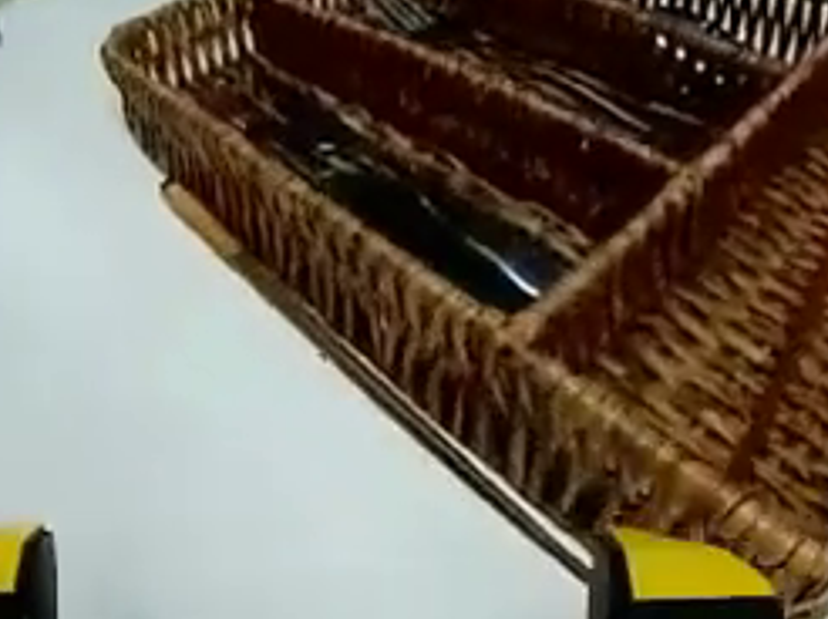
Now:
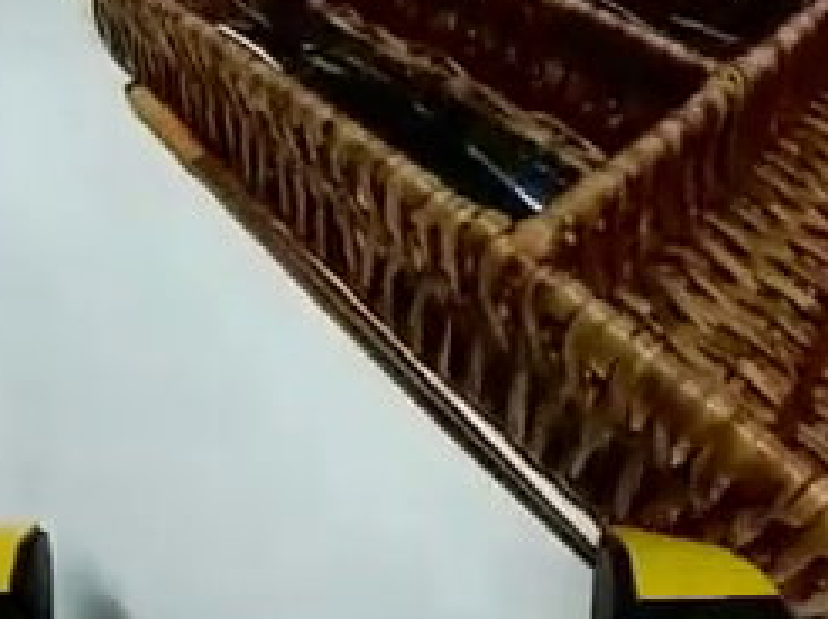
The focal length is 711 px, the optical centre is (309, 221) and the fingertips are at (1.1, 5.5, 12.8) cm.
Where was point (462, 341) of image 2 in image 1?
[471, 408]
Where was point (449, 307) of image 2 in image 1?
[460, 381]
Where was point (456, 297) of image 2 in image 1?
[465, 373]
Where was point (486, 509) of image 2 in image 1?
[493, 541]
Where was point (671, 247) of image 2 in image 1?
[643, 317]
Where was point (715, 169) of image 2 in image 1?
[679, 250]
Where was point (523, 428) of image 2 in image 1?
[522, 474]
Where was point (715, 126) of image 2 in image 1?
[676, 220]
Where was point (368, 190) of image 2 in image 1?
[390, 286]
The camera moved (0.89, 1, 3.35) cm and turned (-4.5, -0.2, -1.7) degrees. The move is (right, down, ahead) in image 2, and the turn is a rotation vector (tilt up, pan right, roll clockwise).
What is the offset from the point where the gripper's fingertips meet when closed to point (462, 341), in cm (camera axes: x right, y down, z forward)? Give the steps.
In image 1: (471, 408)
Lens distortion: too large to triangulate
Estimated depth ≈ 14.0 cm
Right of the camera = (x − centre x) × depth ÷ focal length = (462 − 309) × 14.0 ÷ 711 = 3.0 cm
Down from the camera = (y − centre y) × depth ÷ focal length = (341 − 221) × 14.0 ÷ 711 = 2.4 cm
Offset = (right, down, depth) − fingertips = (3.0, 2.4, 14.0) − (1.1, 5.5, 12.8) = (1.9, -3.1, 1.2) cm
Would the fingertips close on that exact spot? no
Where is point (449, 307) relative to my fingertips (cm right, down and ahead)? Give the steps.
In image 1: (460, 381)
Lens distortion: too large to triangulate
Estimated depth ≈ 13.9 cm
Right of the camera = (x − centre x) × depth ÷ focal length = (449 − 309) × 13.9 ÷ 711 = 2.7 cm
Down from the camera = (y − centre y) × depth ÷ focal length = (307 − 221) × 13.9 ÷ 711 = 1.7 cm
Offset = (right, down, depth) − fingertips = (2.7, 1.7, 13.9) − (1.1, 5.5, 12.8) = (1.6, -3.8, 1.1) cm
Would the fingertips close on that exact spot? no
